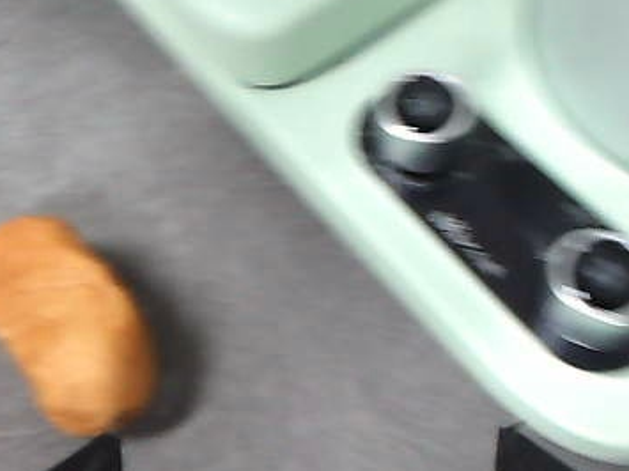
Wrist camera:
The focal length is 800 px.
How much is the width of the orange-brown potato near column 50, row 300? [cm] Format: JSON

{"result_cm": 4.6}

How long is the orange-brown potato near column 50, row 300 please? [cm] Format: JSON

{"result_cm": 9.2}

